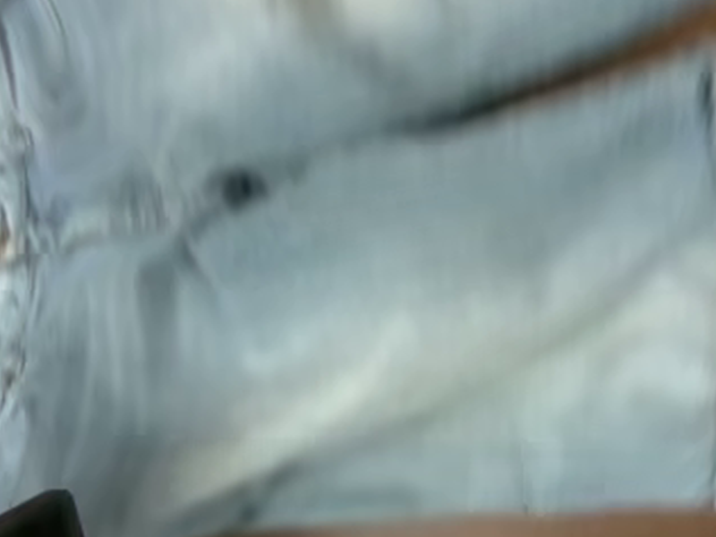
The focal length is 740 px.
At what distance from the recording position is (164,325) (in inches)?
16.86

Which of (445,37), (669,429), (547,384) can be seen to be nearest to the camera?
(669,429)

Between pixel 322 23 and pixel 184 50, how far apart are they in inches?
3.18

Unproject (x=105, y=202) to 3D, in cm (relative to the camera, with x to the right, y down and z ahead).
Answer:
(-14.8, -3.9, 45.9)

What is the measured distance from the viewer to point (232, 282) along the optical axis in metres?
0.410

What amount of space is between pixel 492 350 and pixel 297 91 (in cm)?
17.3

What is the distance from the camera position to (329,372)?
377 millimetres

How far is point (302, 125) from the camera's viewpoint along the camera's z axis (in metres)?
0.398

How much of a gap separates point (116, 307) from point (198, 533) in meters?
0.135

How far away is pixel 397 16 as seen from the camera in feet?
1.258

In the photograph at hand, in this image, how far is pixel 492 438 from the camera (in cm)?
32.9

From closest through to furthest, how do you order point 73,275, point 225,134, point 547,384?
point 547,384 → point 225,134 → point 73,275

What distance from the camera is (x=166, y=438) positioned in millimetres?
420

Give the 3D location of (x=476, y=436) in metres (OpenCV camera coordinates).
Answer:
(0.055, 0.077, 0.333)

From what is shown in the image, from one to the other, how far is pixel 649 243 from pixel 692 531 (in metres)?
0.119

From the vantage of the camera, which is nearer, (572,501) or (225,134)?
(572,501)

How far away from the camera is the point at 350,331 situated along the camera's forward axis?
37.4cm

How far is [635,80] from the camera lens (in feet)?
1.037

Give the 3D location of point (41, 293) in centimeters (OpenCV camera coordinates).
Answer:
(-19.1, 1.5, 47.8)

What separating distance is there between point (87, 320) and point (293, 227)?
5.67 inches

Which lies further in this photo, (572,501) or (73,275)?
(73,275)

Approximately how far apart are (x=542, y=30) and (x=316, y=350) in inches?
7.63

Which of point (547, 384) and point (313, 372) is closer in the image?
point (547, 384)
